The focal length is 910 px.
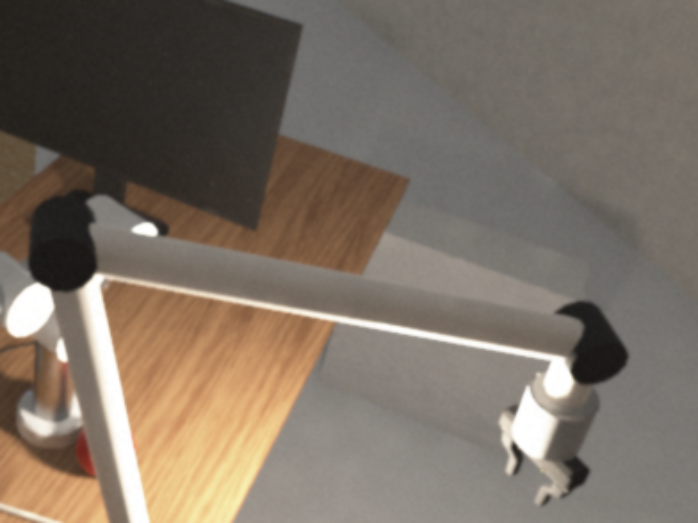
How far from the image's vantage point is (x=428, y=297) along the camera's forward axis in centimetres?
82.0

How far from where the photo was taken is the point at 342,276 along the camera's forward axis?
79.3cm

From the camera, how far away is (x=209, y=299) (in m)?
1.576

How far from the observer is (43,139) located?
1.593 meters

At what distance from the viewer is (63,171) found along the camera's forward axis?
1.786 meters

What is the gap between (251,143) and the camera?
4.813ft

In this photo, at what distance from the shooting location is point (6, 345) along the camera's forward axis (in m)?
1.359

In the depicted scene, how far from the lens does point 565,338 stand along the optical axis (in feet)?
2.855
